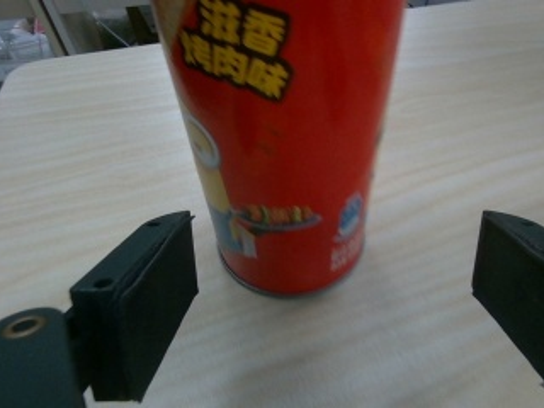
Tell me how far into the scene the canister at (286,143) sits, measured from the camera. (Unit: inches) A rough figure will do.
approx. 4 inches
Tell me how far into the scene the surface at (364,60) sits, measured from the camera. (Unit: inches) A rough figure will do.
approx. 3 inches
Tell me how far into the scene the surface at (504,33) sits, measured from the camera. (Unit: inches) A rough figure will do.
approx. 12 inches
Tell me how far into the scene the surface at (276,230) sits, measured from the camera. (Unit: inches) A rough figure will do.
approx. 5 inches
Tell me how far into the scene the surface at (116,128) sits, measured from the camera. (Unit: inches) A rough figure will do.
approx. 10 inches
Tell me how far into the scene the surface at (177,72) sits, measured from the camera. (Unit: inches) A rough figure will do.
approx. 4 inches
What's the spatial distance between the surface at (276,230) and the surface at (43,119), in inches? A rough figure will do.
approx. 8 inches
